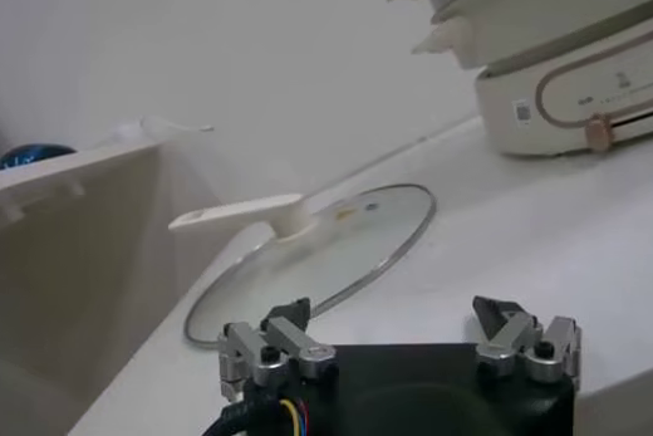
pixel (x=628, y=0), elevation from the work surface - 0.11 meters
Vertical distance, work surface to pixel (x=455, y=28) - 0.14 meters
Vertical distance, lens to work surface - 0.14 meters
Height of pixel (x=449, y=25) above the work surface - 0.15 meters
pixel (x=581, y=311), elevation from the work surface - 0.00 meters
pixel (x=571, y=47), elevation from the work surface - 0.09 meters
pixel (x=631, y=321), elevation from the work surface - 0.00 meters
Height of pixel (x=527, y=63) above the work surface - 0.09 meters
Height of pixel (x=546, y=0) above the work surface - 0.13 meters
